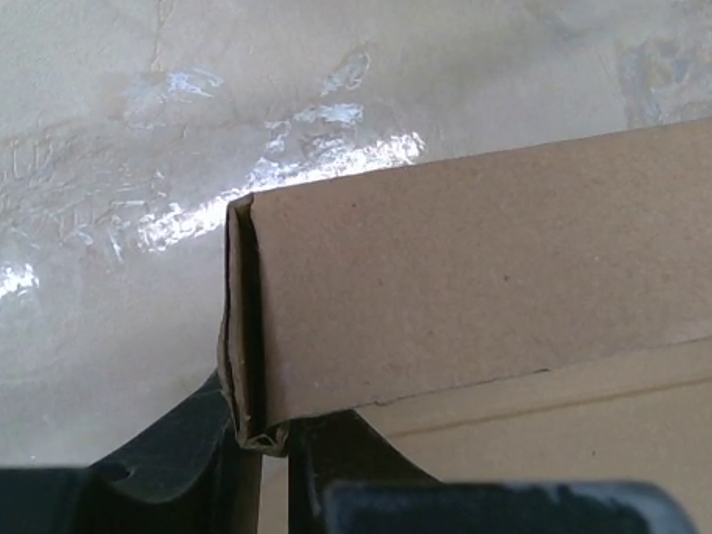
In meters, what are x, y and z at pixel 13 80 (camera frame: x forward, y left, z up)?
(0.245, 0.146, 0.080)

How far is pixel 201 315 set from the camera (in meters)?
0.27

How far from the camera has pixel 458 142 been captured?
1.016 ft

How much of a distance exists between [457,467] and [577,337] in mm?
130

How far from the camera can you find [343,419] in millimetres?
93

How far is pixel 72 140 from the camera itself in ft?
0.83

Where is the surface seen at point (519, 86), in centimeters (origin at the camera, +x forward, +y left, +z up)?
(32.2, -8.5, 9.5)

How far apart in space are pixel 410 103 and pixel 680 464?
7.52 inches

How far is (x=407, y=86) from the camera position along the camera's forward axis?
302 mm

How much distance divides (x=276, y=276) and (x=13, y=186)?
8.06 inches

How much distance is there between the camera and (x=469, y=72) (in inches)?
12.33

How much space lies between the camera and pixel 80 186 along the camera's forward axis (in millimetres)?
252

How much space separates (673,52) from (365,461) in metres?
0.36

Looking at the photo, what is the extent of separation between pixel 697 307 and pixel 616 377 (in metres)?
0.14

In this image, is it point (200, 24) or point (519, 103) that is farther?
point (519, 103)

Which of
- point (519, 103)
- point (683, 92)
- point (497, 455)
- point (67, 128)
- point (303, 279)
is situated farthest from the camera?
point (683, 92)

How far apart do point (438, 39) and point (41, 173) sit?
0.20m

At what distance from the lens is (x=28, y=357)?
0.24m

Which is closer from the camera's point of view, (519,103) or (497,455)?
(497,455)

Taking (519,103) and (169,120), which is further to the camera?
(519,103)

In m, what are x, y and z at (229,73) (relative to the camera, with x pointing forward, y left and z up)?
(0.274, 0.058, 0.089)

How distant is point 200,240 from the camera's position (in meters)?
0.27

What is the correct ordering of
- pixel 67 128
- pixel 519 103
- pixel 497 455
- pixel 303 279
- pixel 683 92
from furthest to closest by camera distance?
pixel 683 92 > pixel 519 103 > pixel 67 128 > pixel 497 455 > pixel 303 279
